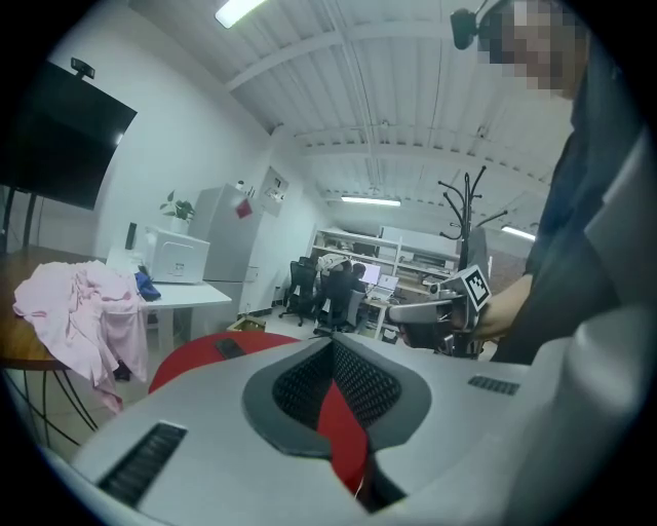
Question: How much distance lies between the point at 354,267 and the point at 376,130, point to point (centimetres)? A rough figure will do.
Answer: approximately 185 centimetres

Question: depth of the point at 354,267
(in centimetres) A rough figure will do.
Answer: approximately 209 centimetres

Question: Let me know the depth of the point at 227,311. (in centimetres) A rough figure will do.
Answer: approximately 133 centimetres

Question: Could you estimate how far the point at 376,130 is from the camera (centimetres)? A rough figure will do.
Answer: approximately 161 centimetres

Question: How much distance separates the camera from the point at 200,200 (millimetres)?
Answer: approximately 1190 millimetres

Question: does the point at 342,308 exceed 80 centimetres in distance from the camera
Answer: yes

